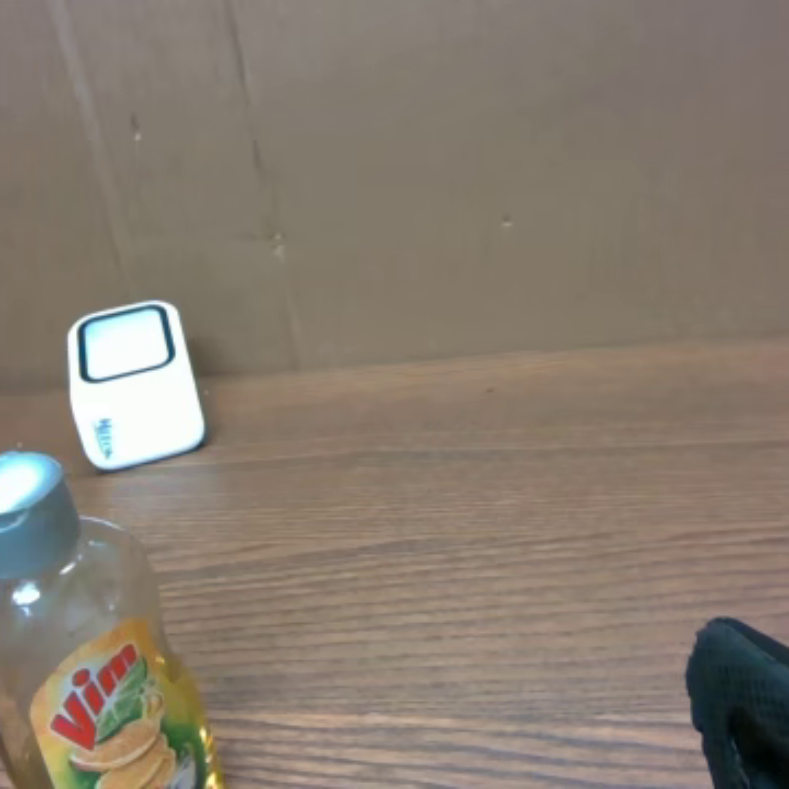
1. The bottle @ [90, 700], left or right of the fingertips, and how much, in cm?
My estimate is 7.9 centimetres left.
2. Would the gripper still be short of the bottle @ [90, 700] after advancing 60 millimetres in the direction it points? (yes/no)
Yes
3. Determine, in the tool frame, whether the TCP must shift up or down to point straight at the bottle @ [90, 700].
Go down.
